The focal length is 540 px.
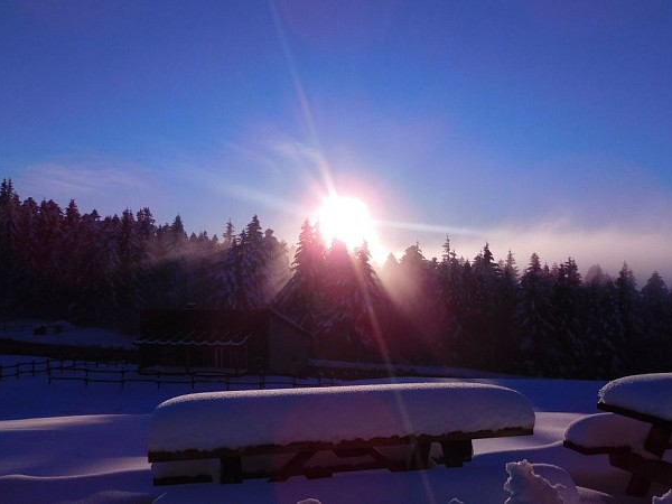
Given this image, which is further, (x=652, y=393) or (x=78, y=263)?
(x=78, y=263)

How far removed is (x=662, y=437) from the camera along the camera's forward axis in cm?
750

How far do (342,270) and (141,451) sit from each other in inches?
1824

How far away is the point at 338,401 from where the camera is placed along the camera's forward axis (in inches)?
242

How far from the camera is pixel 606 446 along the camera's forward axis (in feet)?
25.8

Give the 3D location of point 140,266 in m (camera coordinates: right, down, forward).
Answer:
(-26.05, 1.90, 72.98)

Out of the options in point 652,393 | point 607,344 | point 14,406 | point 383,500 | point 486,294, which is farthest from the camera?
point 486,294

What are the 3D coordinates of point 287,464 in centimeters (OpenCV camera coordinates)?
(-57, 249, 634)

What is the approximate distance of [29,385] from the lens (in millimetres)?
30772

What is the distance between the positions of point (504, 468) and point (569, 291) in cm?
5559

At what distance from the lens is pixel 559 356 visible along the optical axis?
180ft

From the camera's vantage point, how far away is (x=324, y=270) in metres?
61.6

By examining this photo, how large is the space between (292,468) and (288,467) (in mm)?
55

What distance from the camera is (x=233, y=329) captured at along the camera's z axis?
36.6 m

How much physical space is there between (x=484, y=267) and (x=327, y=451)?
65705 millimetres

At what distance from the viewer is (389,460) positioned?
21.3 ft

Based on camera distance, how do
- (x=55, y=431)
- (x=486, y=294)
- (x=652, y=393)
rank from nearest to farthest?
(x=652, y=393) < (x=55, y=431) < (x=486, y=294)

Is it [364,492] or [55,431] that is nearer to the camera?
[364,492]

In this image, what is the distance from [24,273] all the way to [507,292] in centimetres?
6526

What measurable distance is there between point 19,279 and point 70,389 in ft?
181

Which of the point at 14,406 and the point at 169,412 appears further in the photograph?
the point at 14,406

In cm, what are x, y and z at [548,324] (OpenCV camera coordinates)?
(2223, 758, 5564)

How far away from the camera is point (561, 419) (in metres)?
16.0
